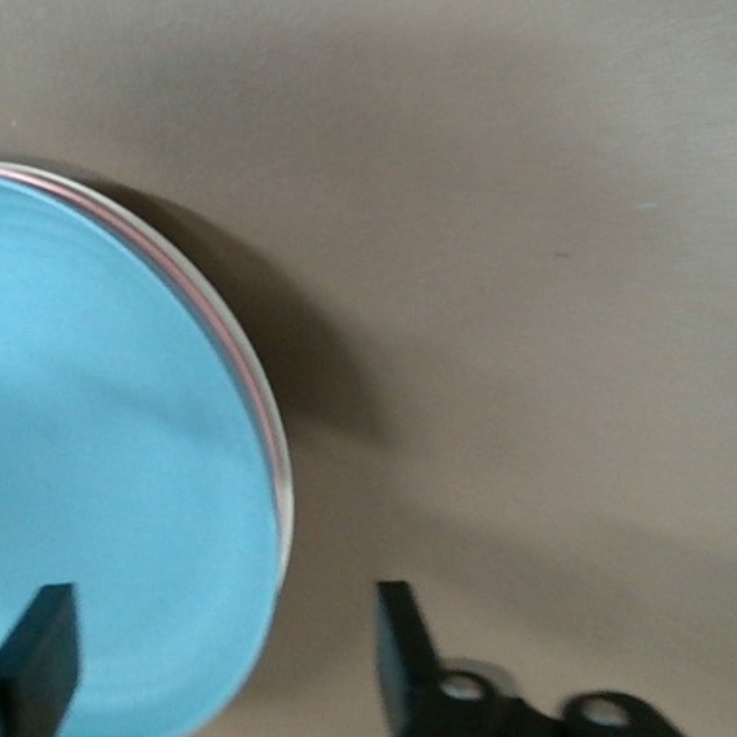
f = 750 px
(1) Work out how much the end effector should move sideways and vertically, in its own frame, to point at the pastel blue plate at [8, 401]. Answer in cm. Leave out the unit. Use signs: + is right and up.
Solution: (-8.2, 2.6)
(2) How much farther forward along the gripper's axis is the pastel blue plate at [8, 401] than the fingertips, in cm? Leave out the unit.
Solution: 10.0
